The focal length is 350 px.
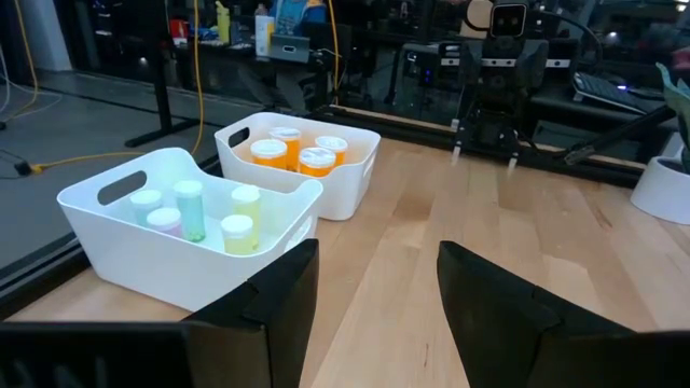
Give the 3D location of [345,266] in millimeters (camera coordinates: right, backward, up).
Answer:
(-3, -366, -72)

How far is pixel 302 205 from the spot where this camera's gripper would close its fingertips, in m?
0.26

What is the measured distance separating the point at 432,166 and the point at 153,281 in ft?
1.59

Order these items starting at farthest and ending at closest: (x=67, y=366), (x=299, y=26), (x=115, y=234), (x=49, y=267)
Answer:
(x=299, y=26)
(x=49, y=267)
(x=115, y=234)
(x=67, y=366)

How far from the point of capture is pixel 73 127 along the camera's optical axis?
2833 mm

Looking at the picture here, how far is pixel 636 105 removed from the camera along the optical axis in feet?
2.88

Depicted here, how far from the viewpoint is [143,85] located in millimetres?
3898

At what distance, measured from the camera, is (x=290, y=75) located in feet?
6.66

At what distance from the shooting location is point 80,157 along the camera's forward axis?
2400mm

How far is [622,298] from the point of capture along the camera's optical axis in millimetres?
366

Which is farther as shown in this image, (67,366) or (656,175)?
(656,175)

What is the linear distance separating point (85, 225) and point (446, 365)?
1.025ft

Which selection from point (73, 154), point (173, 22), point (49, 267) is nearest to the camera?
point (49, 267)

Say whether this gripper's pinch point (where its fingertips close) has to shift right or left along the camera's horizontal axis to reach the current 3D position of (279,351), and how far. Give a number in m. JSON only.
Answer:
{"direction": "left", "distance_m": 0.024}

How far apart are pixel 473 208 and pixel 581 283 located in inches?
6.59

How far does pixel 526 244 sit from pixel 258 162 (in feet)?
1.18

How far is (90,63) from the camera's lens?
12.246 feet

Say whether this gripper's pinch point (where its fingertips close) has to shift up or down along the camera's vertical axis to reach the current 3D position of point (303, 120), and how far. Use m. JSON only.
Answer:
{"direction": "up", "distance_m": 0.137}

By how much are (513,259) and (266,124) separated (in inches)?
15.47

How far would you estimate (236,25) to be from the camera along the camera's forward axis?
2146 mm

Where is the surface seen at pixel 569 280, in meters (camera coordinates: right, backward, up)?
(0.245, -0.382, -0.092)

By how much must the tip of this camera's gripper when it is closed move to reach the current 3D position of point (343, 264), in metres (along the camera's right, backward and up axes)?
(-0.015, -0.259, -0.052)

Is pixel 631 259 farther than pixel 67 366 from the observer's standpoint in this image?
Yes

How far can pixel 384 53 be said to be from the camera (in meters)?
2.38

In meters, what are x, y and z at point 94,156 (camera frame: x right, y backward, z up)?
(-1.795, -2.445, 0.288)

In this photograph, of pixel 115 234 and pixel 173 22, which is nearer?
pixel 115 234

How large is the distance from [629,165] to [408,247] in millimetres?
541
